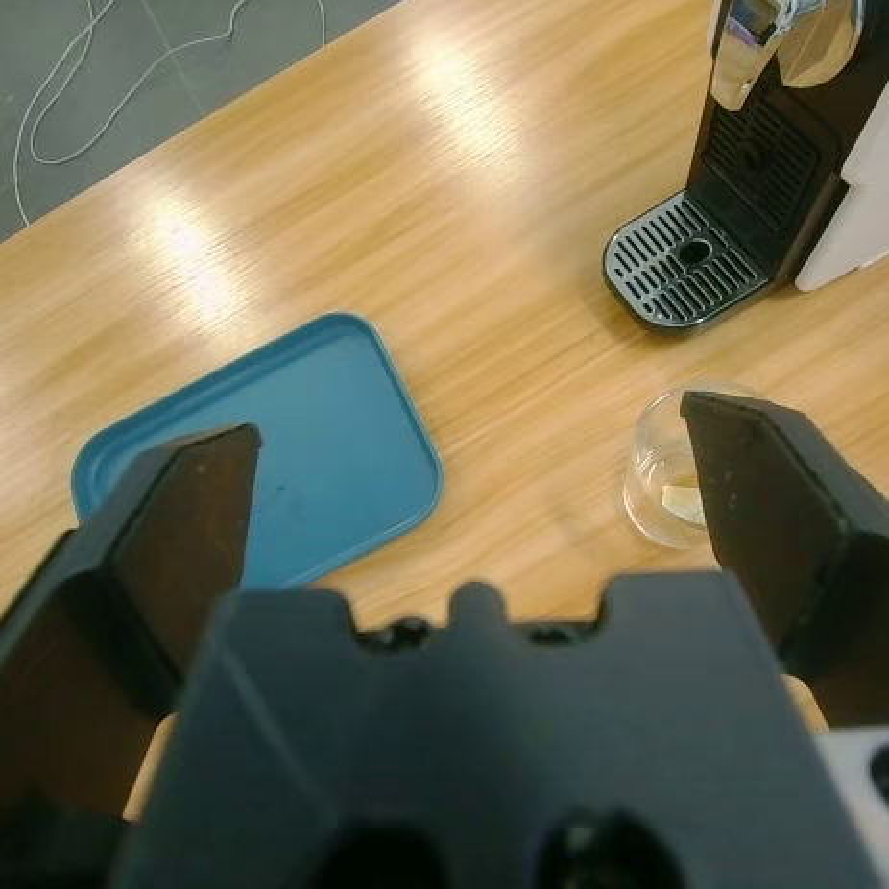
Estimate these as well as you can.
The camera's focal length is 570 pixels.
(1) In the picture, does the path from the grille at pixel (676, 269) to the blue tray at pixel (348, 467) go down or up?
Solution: down
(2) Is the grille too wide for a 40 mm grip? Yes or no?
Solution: yes
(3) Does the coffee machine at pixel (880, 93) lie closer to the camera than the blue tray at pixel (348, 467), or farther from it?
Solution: closer
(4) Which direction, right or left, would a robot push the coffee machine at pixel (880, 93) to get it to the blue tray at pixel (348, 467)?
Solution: left
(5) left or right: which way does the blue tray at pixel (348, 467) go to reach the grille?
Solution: right
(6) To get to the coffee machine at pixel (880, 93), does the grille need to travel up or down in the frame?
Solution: up
